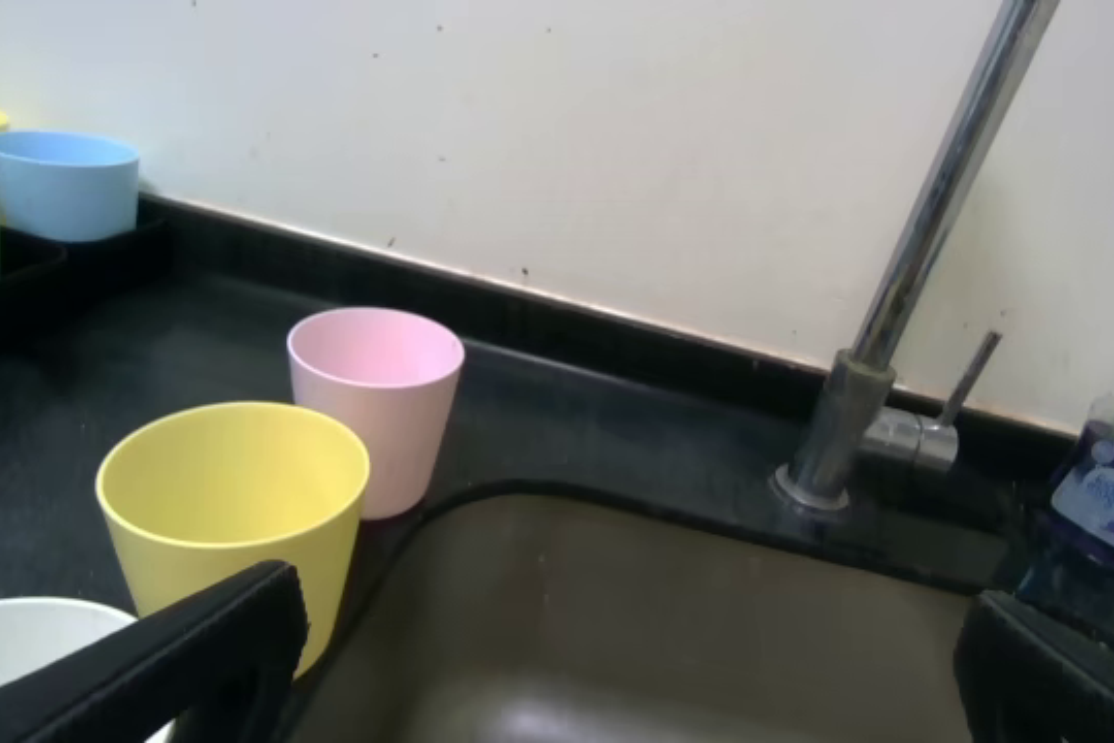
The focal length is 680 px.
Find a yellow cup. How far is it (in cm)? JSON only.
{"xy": [232, 481], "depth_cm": 26.4}
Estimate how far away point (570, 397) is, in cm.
46.4
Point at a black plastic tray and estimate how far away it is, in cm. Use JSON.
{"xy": [58, 275], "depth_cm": 39.0}
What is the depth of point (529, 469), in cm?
38.4
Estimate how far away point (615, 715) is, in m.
0.267
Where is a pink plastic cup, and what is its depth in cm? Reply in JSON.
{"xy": [374, 358], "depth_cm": 34.5}
